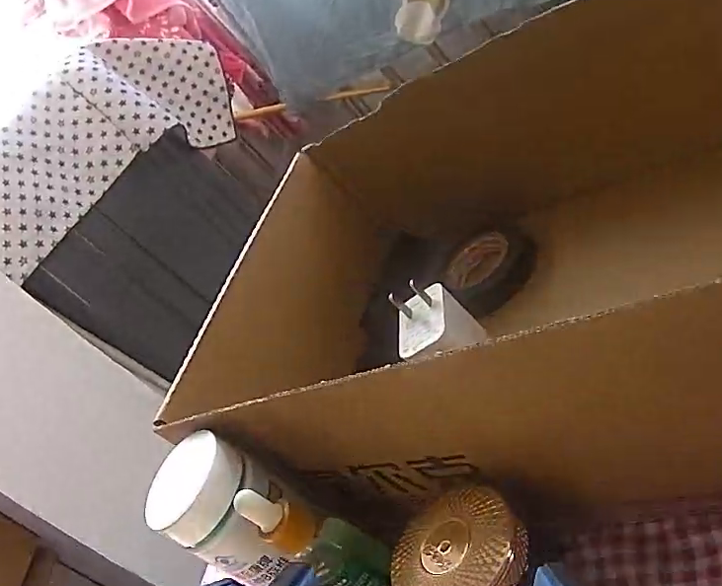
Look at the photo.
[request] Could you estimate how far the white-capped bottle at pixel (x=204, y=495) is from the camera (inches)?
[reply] about 10.9 in
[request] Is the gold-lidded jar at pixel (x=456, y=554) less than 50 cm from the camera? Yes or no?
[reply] yes
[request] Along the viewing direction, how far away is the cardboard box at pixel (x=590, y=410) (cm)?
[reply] about 20.9 cm
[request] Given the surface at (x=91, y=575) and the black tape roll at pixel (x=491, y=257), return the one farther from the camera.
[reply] the surface at (x=91, y=575)
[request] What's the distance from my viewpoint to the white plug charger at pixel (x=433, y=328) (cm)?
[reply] about 33.3 cm
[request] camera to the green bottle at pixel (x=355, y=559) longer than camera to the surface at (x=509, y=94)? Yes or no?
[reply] no
